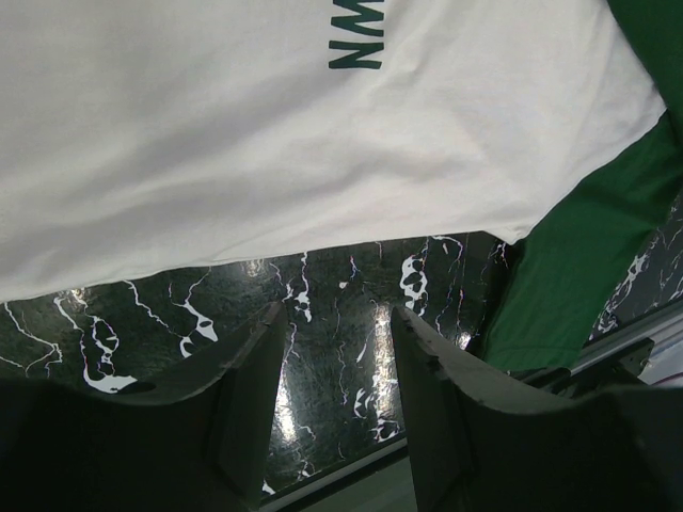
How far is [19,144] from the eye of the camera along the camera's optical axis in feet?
0.597

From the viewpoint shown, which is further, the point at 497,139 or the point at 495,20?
the point at 497,139

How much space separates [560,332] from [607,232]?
12.3 cm

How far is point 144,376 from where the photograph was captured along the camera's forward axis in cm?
26.1

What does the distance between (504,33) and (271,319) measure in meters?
0.249

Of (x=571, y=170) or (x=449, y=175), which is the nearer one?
(x=449, y=175)

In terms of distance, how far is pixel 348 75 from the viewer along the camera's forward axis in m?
0.229

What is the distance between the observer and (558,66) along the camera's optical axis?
297mm

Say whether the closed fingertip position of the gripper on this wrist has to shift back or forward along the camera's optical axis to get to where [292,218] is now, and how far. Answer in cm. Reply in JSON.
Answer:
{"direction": "forward", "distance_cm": 10.0}

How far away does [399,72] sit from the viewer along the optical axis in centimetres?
24.1

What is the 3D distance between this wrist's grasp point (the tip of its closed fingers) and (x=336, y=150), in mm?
127

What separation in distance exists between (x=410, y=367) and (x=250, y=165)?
0.154m

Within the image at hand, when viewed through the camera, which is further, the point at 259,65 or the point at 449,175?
the point at 449,175

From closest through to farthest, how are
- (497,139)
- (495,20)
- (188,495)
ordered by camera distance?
(188,495)
(495,20)
(497,139)

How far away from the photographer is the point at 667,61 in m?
0.334

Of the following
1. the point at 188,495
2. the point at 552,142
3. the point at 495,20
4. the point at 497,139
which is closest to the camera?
the point at 188,495

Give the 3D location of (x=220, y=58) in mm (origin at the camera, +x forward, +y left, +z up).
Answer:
(201, 60, 98)

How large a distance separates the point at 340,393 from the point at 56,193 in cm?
25.2

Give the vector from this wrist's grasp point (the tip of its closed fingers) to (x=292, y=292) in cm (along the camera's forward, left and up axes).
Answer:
(13.5, 3.2, -0.3)

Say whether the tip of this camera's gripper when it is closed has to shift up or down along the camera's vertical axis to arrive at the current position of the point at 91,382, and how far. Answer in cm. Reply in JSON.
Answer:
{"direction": "down", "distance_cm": 5.4}

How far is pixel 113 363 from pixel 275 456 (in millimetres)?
166

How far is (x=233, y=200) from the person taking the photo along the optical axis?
230 mm

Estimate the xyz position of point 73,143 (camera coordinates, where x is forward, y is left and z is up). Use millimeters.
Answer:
(190, 125, 54)

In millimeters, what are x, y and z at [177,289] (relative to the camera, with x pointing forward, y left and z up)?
(247, 98, -18)

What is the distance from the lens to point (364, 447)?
40.1cm

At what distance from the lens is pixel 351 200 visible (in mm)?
262

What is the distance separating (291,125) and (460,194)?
137 mm
